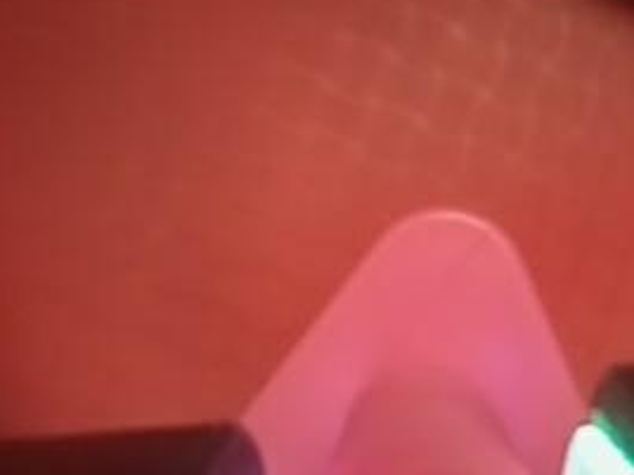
Question: Need depth of the spot at pixel (620, 69) from the camera. (in centimetres) Digits only.
Answer: 13.8

Question: Report the depth value at the spot at pixel (86, 275). (in centimetres) Digits only.
Answer: 14.6

Question: From the camera, how far is the spot at pixel (625, 228), in centimetres? Digits only.
Answer: 13.8

Question: Work out how far the spot at pixel (126, 22) is from the camera's viewpoint. (in centimetres) Digits only.
Answer: 14.6

Question: What distance separates the spot at pixel (230, 216) from the camera, in centimetres? Digits only.
Answer: 14.4

Question: Say the depth of the spot at pixel (145, 417). (in centimetres) Digits only.
Answer: 14.5

Question: Tell me the distance from the camera to the spot at pixel (166, 277). (in centimetres) Digits only.
Answer: 14.5

Question: distance between the spot at pixel (625, 228) and the spot at pixel (166, 277), in centimetres? Digits only.
Answer: 8.4

